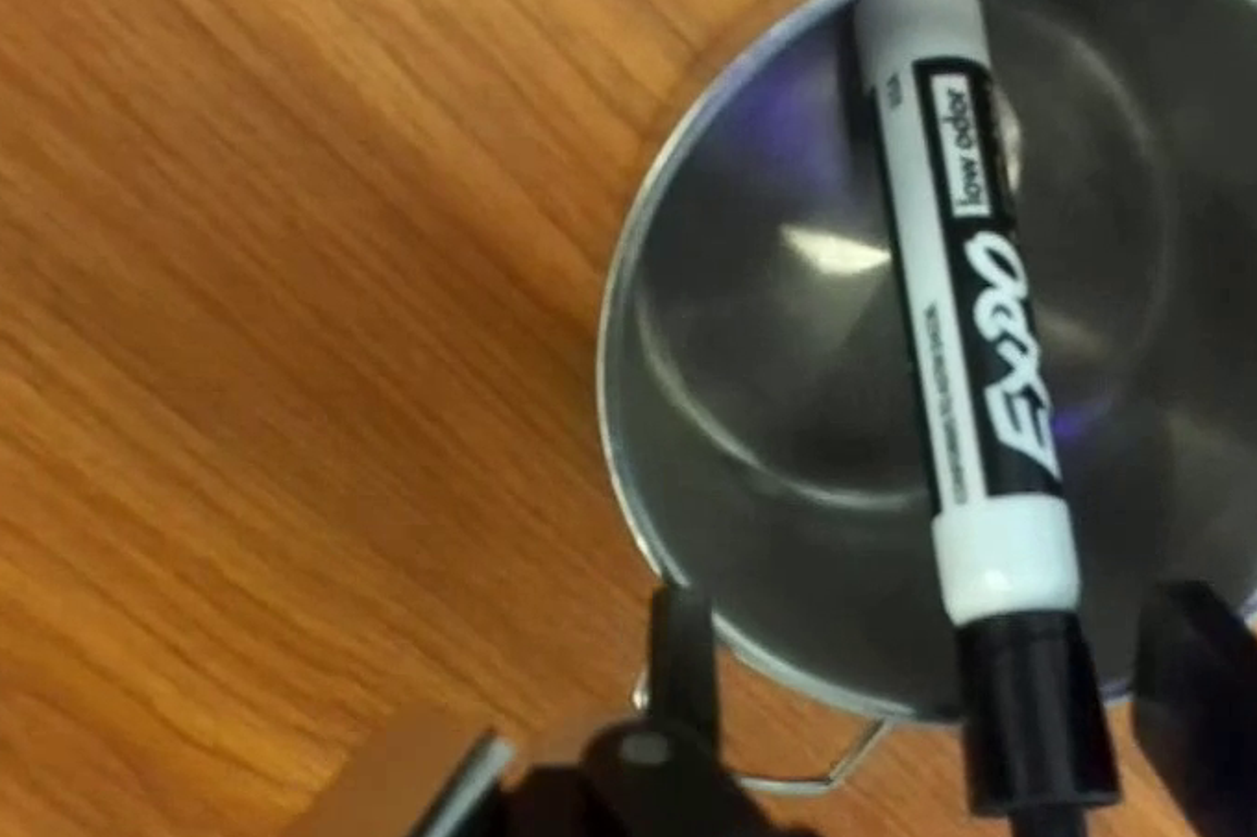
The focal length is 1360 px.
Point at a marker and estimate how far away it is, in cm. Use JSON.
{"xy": [1036, 743], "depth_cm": 15.7}
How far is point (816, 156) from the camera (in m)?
0.212
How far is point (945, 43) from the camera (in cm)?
18.4
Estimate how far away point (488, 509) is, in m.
0.235
